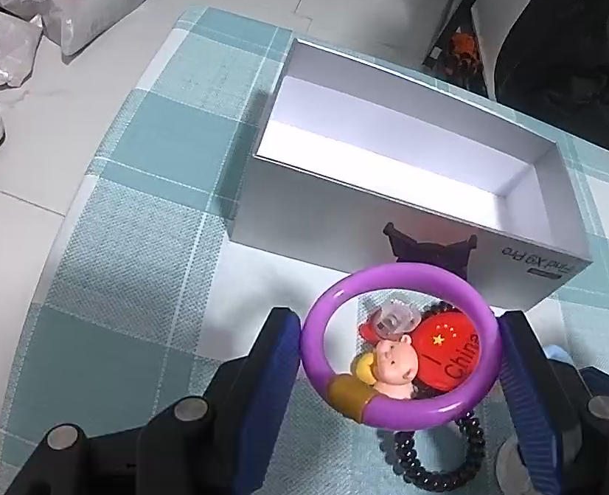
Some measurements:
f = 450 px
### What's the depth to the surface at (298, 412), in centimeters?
19.1 centimeters.

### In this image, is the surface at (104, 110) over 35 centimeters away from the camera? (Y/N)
Y.

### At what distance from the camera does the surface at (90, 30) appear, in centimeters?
80.2 centimeters.

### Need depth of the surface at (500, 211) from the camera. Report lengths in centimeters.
29.5 centimeters.

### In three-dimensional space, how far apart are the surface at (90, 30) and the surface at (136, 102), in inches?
29.4 inches.

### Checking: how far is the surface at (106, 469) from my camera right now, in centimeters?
7.4 centimeters.

